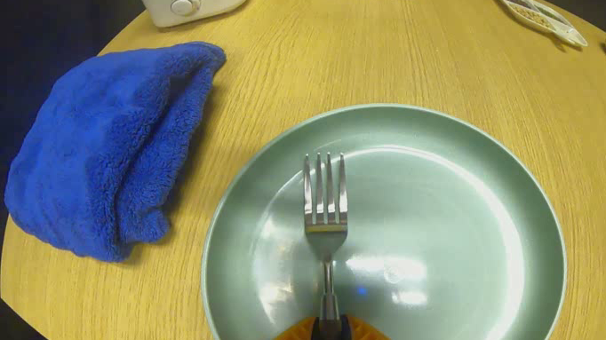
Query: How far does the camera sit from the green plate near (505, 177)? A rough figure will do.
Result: 14 cm.
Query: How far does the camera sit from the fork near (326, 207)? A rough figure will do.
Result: 15 cm.
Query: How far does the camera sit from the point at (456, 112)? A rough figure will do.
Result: 19 cm.
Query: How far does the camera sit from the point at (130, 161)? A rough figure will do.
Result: 14 cm.
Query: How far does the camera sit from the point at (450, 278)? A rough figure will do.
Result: 13 cm.
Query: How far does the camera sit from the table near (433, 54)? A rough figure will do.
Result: 22 cm.
